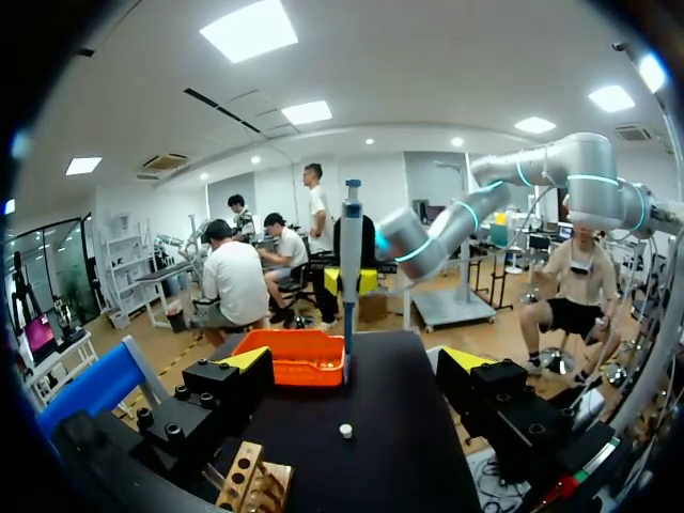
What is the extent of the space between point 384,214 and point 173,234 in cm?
521.7

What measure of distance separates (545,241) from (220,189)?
7.053m

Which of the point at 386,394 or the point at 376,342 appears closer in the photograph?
the point at 386,394

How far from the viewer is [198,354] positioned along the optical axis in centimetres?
183.7

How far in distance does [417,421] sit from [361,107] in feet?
10.950

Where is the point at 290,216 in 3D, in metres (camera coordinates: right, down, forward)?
(-1.527, -1.236, 5.322)

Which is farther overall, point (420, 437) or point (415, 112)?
point (415, 112)

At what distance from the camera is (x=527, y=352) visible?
1.393 metres

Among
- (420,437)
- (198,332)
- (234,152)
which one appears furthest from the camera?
(234,152)

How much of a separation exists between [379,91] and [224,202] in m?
4.996

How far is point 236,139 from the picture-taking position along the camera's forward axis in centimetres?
295.3

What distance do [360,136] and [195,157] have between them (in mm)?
3130

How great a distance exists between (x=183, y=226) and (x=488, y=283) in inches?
266.16

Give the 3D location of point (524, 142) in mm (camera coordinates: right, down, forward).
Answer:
(3437, -2492, 3051)

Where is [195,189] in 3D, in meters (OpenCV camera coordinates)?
(-4.441, -2.179, 5.002)

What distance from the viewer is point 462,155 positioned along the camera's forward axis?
4745 mm

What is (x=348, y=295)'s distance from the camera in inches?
10.50

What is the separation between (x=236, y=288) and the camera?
4.454ft

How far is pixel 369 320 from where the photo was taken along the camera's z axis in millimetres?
2418

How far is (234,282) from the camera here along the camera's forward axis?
1.347m

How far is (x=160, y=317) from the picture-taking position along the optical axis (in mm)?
2653

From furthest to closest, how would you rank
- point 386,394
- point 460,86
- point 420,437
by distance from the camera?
point 460,86 > point 386,394 > point 420,437

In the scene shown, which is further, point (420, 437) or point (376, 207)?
point (376, 207)
